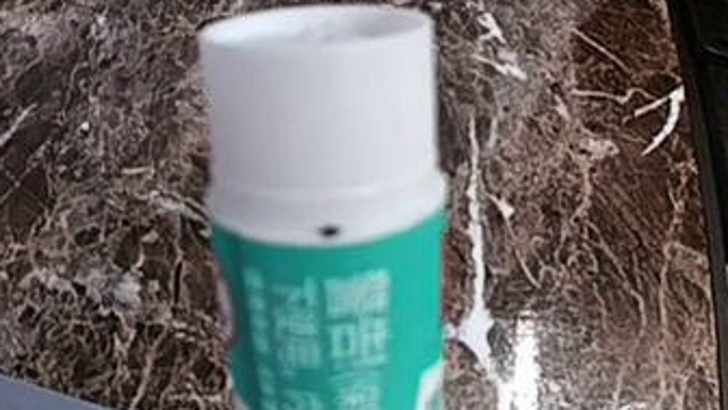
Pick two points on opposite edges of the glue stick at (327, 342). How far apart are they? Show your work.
True span ≈ 1.7 cm
Edge pixels: (228, 347), (442, 338)
Apparent span = sqrt((442 - 228)^2 + (347 - 338)^2) = 214 px
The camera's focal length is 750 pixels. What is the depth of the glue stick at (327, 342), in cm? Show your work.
Depth = focal length * true span / apparent span = 750 * 1.7 / 214 = 6.0 cm
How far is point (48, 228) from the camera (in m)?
0.276
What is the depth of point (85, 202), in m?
0.284
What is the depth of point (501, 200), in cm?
31.1
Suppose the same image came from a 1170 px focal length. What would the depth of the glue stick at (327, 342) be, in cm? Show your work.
Depth = focal length * true span / apparent span = 1170 * 1.7 / 214 = 9.3 cm
